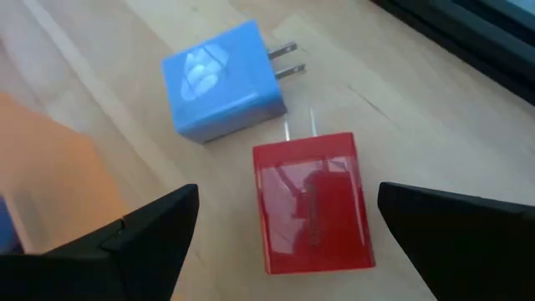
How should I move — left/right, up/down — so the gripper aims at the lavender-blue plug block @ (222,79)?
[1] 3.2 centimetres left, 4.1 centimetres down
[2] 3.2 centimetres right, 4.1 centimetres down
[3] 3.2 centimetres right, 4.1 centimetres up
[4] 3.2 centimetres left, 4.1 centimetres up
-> [4] 3.2 centimetres left, 4.1 centimetres up
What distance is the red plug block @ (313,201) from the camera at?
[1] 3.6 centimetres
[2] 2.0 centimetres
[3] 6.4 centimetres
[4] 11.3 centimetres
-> [4] 11.3 centimetres
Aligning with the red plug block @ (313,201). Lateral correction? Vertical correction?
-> 1.0 centimetres right, 0.4 centimetres down
